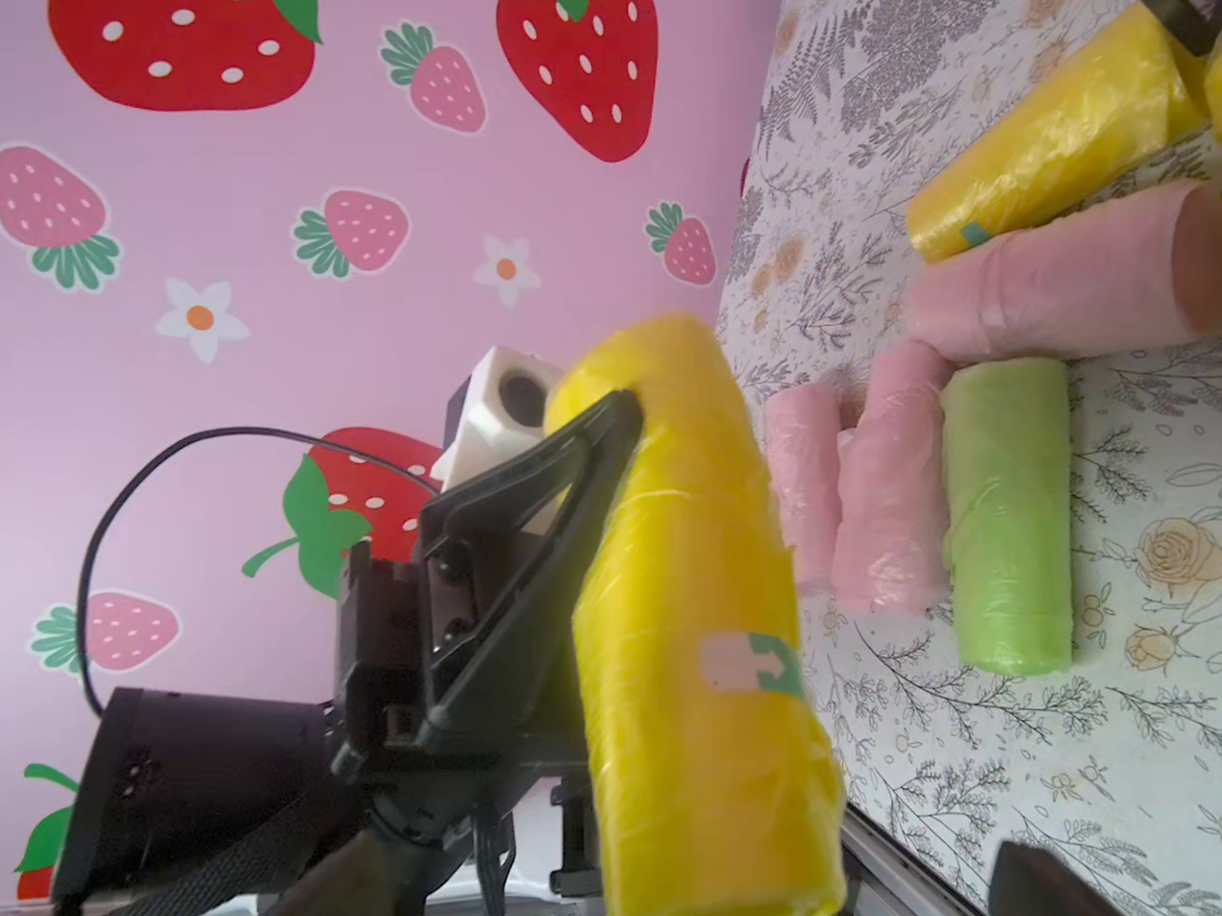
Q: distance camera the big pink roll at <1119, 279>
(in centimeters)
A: 26.5 cm.
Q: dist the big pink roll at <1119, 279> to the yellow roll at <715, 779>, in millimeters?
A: 271 mm.
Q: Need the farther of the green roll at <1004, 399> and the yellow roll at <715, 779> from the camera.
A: The green roll.
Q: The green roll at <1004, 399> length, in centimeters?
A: 13.7 cm.
